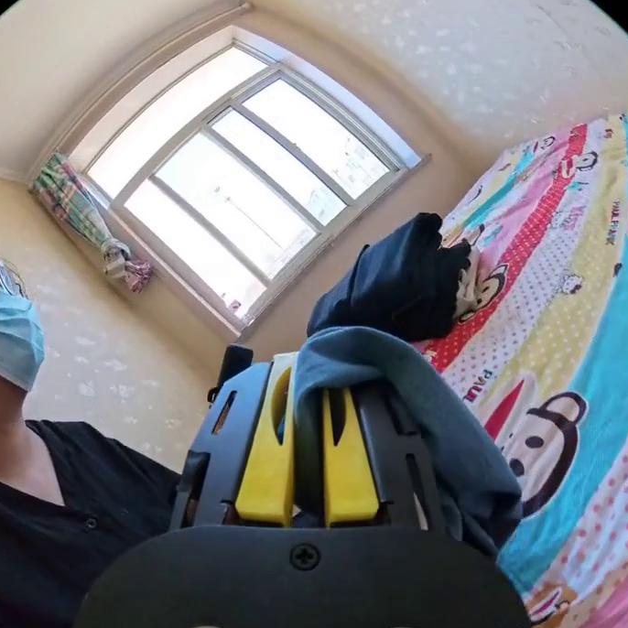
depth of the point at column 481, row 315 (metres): 0.49
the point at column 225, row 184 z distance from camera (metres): 1.65
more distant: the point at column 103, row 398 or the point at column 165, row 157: point at column 165, row 157
